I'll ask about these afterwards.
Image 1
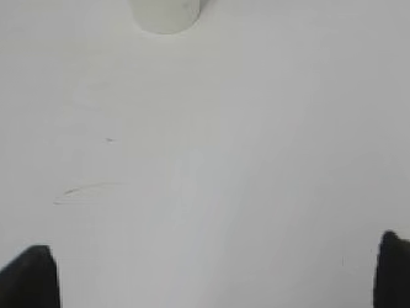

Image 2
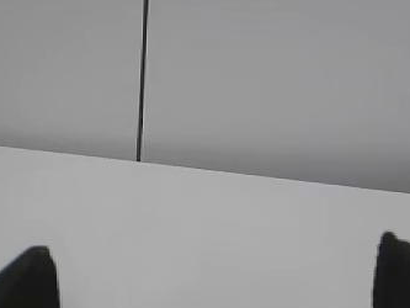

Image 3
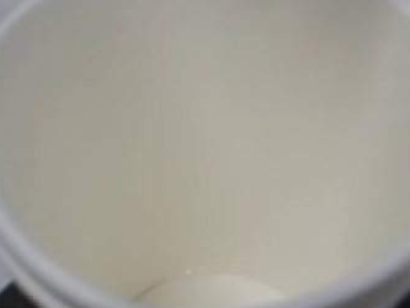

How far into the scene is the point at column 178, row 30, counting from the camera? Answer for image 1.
0.474 m
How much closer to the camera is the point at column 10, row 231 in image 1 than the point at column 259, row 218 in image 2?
0.166 m
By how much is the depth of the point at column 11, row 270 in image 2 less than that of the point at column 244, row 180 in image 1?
0.296 m
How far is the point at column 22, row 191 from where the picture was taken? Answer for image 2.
0.550 m
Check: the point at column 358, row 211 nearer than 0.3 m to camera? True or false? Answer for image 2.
false
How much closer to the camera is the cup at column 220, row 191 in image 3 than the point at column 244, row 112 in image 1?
0.292 m
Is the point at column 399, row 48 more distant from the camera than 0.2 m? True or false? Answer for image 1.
true
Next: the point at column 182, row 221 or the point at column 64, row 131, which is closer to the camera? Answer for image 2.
the point at column 182, row 221
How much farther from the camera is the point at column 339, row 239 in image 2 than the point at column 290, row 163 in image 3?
0.406 m
